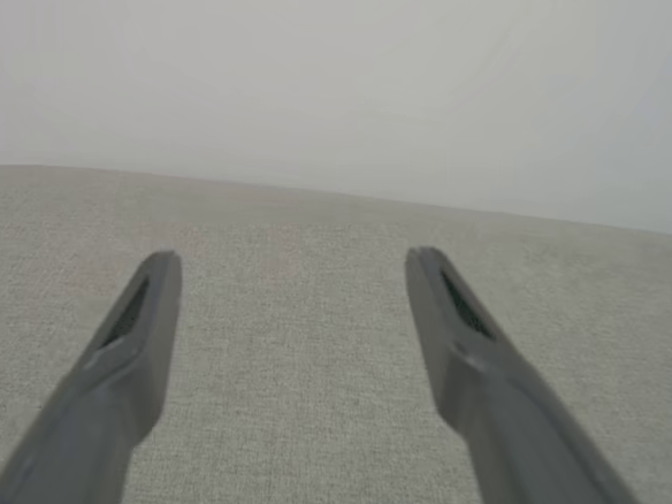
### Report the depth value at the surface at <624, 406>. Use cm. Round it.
33 cm.

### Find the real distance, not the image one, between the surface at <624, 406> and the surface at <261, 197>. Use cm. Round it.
31 cm.

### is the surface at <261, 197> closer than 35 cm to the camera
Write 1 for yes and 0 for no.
0

